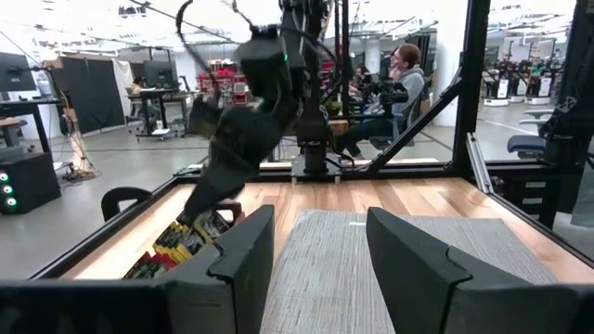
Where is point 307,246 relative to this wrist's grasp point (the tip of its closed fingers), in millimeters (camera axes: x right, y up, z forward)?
(3, -104, 371)

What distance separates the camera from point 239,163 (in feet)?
1.094

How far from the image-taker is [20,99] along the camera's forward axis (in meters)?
3.401

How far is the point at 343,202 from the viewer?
64.2cm

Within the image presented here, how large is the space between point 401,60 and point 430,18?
2290mm

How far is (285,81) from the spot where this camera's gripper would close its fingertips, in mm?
295

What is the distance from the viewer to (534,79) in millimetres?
4854

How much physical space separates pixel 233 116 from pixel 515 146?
3.527 m

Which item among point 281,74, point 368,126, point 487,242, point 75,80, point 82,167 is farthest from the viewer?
point 75,80

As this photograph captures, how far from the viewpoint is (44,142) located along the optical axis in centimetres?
348.2

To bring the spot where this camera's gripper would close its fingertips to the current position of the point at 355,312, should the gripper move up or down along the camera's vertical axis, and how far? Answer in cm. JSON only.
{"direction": "down", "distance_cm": 14.3}

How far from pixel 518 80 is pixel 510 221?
5739 mm

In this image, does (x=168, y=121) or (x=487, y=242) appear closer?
(x=487, y=242)

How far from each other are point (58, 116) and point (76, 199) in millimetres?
2005

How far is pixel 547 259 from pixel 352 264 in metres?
0.271

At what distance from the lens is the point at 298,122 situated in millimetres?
714

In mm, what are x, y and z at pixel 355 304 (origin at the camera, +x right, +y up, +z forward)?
(65, -159, 350)

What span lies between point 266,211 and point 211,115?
29.4 centimetres

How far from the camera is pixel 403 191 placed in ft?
2.246

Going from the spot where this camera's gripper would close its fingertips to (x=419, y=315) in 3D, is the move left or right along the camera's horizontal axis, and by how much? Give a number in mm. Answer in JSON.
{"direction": "right", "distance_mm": 19}

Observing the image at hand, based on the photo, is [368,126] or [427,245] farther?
[368,126]

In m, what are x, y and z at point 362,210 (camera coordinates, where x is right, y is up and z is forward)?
(0.126, -0.081, 0.601)

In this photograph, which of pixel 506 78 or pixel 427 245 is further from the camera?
pixel 506 78

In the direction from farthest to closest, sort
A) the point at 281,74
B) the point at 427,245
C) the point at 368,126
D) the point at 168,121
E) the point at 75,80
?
the point at 168,121 → the point at 75,80 → the point at 368,126 → the point at 281,74 → the point at 427,245

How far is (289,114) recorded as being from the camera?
0.402 meters

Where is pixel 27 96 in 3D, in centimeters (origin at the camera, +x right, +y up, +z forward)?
(-317.9, 84.8, 347.6)

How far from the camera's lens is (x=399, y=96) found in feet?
6.819
